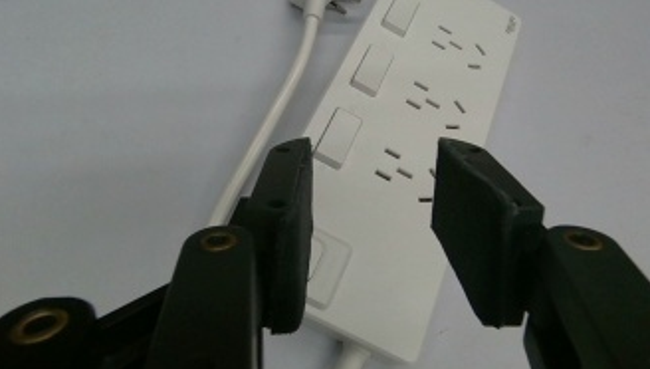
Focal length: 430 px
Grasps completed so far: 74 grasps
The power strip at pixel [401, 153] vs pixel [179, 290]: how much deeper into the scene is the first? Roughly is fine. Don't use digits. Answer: one hundred forty-one millimetres
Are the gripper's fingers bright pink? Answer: No, they're black.
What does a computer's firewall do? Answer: Filters network traffic to block unwanted connections
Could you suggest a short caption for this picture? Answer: Gripper reaching over a white power strip
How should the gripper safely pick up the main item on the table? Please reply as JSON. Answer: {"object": "white power strip", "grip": "hold the plastic body by its long sides", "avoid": ["pulling on the cord", "poking into the sockets"], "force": "gentle but firm"}
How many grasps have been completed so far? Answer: 74 grasps
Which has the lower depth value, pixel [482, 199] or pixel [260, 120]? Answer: pixel [482, 199]
